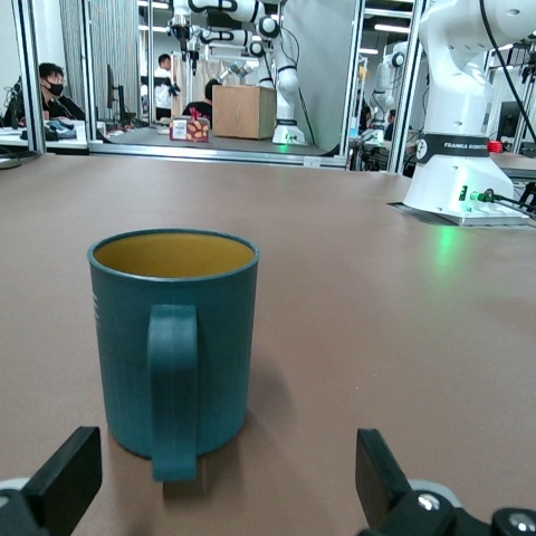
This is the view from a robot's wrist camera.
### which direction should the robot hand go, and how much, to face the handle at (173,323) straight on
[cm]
Translate 2.2 cm left and 4.3 cm up.

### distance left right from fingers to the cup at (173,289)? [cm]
2.4 cm left, more or less.

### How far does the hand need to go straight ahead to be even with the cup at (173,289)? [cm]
1.5 cm.

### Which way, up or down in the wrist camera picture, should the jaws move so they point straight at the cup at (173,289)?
Move up in the image.

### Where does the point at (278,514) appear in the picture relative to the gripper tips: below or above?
In the picture, the point at (278,514) is below the gripper tips.

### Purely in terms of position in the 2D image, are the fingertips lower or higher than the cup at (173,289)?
In the 2D image, the fingertips appear lower than the cup at (173,289).

